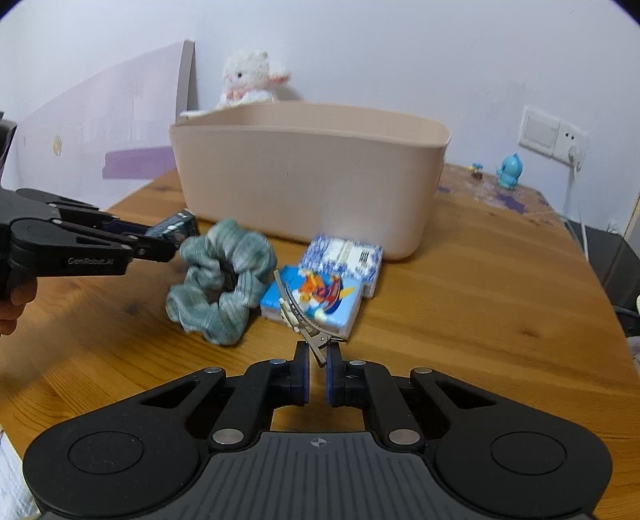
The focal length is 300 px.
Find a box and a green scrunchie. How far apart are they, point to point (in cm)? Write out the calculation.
Box: at (178, 227), depth ≈ 21.5 cm
Green scrunchie: at (224, 279), depth ≈ 22.0 cm
Offset in the image plane ≈ 5.7 cm
Depth offset = 22.0 - 21.5 = 0.5 cm
Distance = √(offset in the image plane² + depth offset²) = √(5.7² + 0.5²) = 5.7 cm
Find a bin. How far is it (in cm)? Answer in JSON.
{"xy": [307, 175], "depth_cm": 23.8}
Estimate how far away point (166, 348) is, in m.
0.198
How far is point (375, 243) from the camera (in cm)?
26.3
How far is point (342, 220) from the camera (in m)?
0.257
